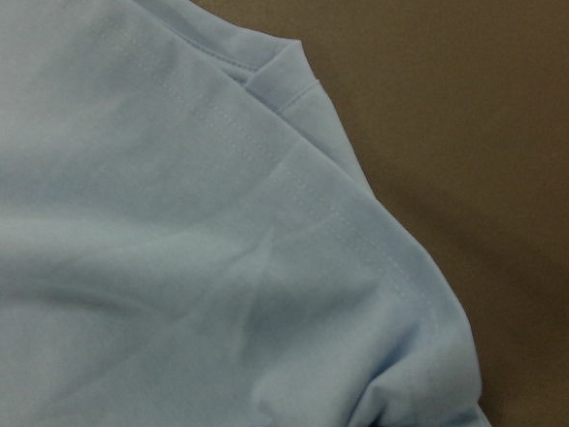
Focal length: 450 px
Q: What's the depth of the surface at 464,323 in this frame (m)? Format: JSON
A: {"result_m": 0.15}
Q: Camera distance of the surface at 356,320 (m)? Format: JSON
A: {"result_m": 0.16}
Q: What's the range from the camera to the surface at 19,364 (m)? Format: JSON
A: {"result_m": 0.17}
